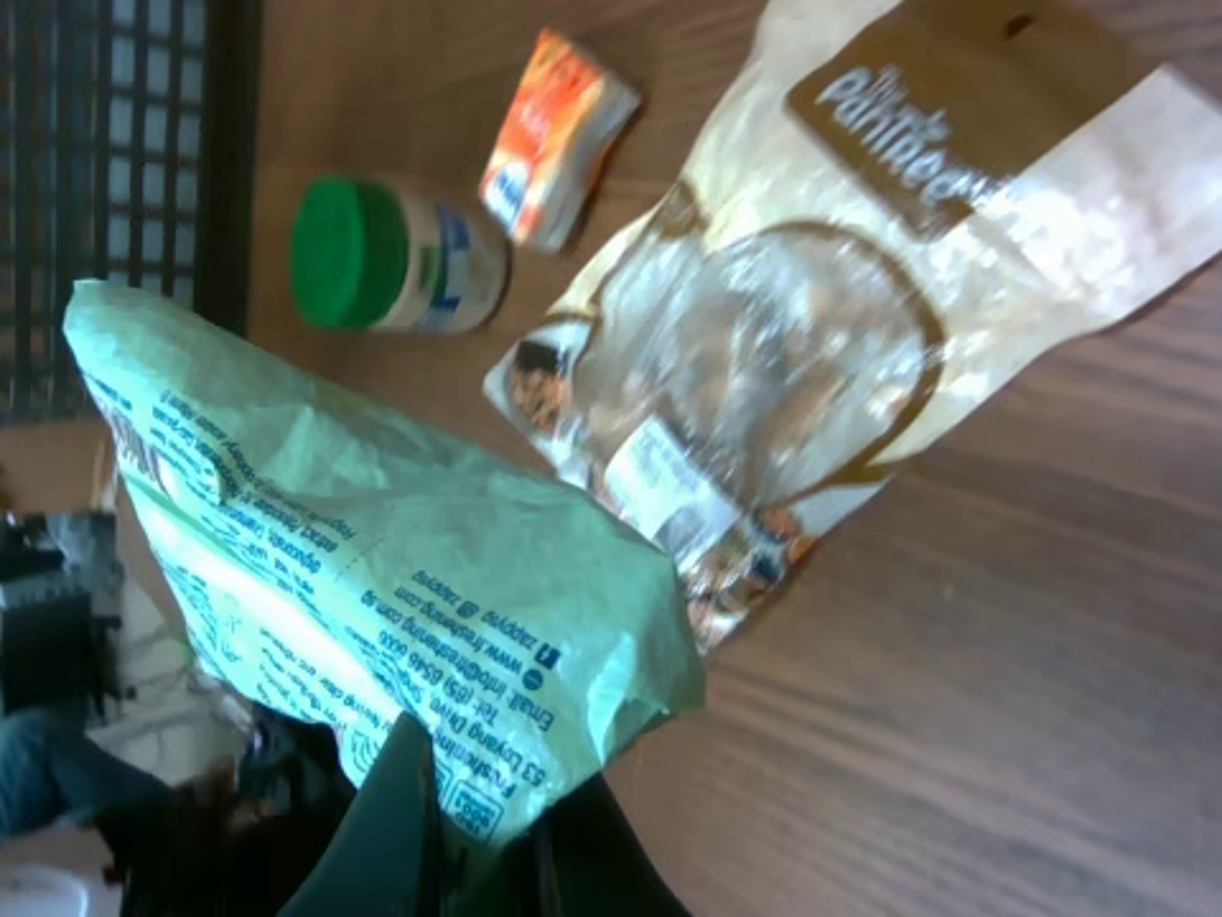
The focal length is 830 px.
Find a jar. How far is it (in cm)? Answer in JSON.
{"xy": [398, 263], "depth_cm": 35.3}
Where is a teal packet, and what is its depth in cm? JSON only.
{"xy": [408, 582], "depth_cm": 8.5}
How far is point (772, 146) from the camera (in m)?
0.26
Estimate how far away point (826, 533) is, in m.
0.28
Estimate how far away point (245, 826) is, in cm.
46.0
